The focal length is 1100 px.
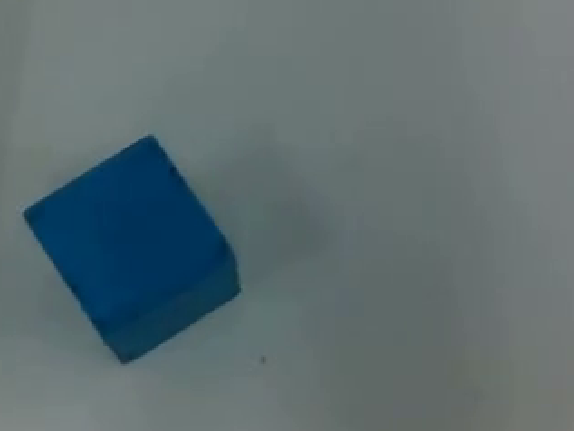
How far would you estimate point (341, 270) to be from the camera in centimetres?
38.6

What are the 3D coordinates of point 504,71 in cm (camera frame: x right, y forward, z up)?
(7.7, 41.0, 5.0)

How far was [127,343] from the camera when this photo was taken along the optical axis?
352 mm

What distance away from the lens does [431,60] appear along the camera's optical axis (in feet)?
1.351

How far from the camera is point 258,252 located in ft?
1.272

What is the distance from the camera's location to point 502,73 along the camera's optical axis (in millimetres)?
410

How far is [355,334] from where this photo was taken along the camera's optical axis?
1.240ft

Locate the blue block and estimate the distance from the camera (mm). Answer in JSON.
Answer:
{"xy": [133, 245], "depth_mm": 336}

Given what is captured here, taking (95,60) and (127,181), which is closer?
(127,181)

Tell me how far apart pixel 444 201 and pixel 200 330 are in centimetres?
9.6

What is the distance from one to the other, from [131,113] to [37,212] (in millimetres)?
78

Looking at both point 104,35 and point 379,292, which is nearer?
point 379,292

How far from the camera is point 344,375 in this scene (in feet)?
1.224

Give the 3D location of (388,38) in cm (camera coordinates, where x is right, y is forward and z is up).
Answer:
(3.6, 41.5, 6.4)

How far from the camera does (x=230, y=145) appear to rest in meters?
0.401

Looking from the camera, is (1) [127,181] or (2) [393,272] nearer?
(1) [127,181]

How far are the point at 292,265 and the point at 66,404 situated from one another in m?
0.092

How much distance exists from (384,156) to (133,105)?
9.3 cm
